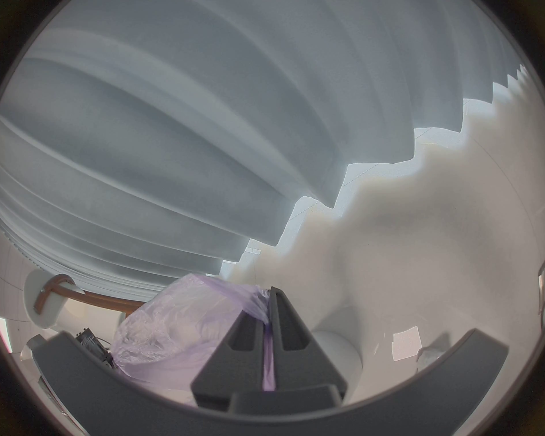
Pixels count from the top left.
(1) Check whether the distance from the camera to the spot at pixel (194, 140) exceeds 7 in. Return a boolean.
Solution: true
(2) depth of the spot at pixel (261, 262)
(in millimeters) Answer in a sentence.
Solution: The camera is separated from the spot at pixel (261, 262) by 520 mm.
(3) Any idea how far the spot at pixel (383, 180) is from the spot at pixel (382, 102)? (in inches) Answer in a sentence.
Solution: distance from the spot at pixel (383, 180) to the spot at pixel (382, 102) is roughly 8.1 in
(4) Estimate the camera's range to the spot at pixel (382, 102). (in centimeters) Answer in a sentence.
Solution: The z-distance from the camera to the spot at pixel (382, 102) is 16.5 cm.
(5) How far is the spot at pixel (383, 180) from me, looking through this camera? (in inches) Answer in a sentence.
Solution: The camera sees the spot at pixel (383, 180) at a depth of 12.5 in.
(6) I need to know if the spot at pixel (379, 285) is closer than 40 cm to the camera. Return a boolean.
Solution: true
